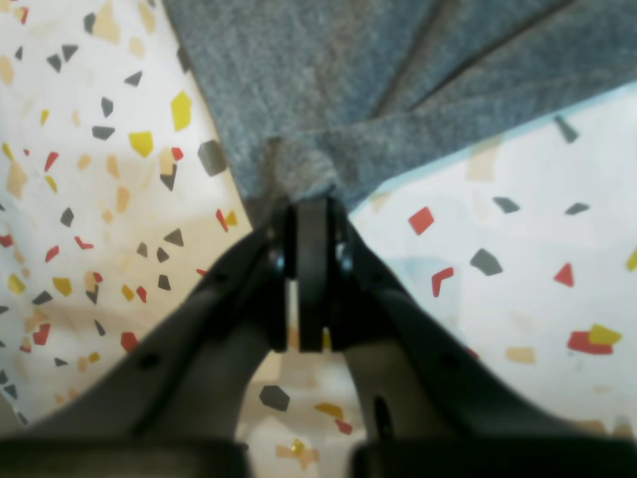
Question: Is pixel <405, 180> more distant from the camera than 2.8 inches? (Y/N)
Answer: Y

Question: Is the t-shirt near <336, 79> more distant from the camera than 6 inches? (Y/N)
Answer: N

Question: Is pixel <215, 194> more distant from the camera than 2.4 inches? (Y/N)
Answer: Y

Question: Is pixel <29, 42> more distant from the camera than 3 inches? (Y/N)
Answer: Y

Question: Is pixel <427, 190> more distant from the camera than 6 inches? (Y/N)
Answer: N

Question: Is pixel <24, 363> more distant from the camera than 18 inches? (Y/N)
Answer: N

